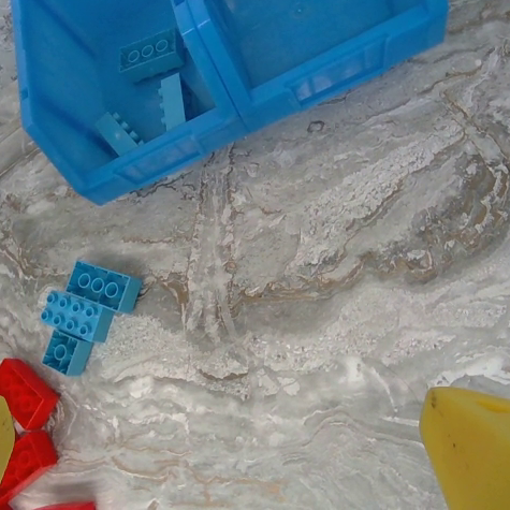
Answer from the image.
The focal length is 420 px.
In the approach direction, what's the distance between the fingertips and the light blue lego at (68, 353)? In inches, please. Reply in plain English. The light blue lego at (68, 353): 8.7 inches.
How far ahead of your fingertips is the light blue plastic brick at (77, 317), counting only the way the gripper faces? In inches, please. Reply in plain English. Approximately 9.5 inches.
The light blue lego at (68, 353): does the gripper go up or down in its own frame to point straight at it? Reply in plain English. Move the gripper down.
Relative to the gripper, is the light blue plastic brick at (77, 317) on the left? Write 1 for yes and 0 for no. 1
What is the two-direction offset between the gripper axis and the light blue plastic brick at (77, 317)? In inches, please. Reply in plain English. Go 4.7 inches left and 5.4 inches down.
